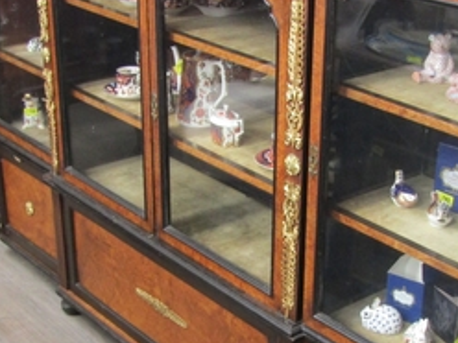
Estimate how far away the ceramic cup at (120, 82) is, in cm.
232.0
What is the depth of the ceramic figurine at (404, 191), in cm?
173.5
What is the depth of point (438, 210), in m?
1.67
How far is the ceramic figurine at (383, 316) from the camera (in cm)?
177.1
